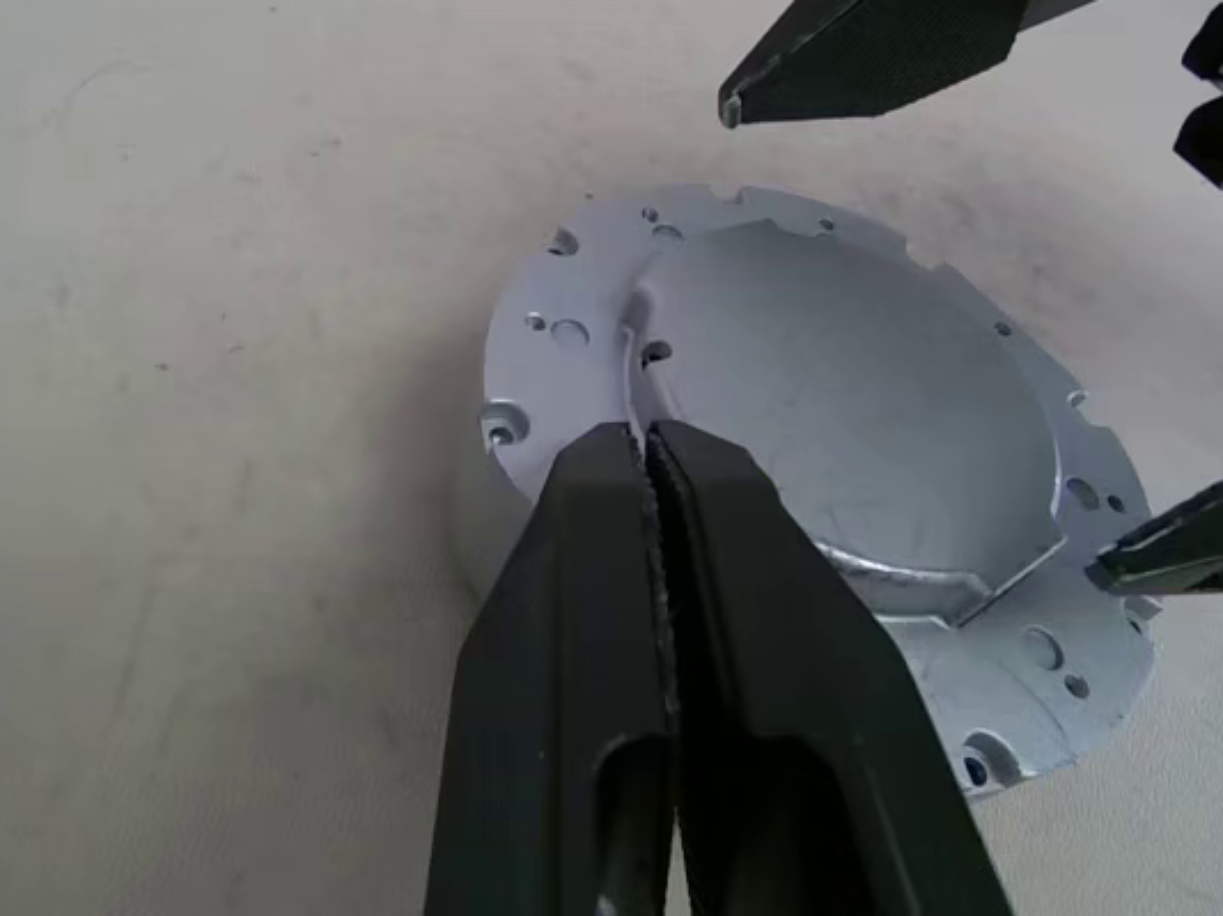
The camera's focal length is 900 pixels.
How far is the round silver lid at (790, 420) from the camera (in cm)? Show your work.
Physical span ≈ 9.4 cm
Edges: (538, 254), (1153, 659)
Span in the image = √((1153 - 538)² + (659 - 254)²) = 736 px
Depth = focal length × physical span / span in the image = 900 × 9.4 / 736 = 11.5 cm
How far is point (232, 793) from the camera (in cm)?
10.0
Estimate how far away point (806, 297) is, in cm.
13.0
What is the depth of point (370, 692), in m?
0.11
